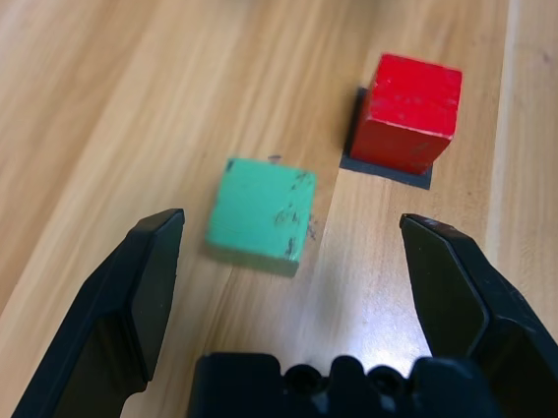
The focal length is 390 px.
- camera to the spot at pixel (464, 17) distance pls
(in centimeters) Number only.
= 23.9
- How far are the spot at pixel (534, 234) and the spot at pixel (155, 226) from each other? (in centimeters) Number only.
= 18.1
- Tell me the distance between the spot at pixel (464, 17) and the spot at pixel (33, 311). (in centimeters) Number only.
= 28.6
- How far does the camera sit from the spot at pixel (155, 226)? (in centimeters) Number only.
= 10.1
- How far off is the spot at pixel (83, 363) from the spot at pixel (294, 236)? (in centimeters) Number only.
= 9.6
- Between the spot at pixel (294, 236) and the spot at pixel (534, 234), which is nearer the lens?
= spot at pixel (294, 236)
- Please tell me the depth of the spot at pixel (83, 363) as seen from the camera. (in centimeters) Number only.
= 6.7
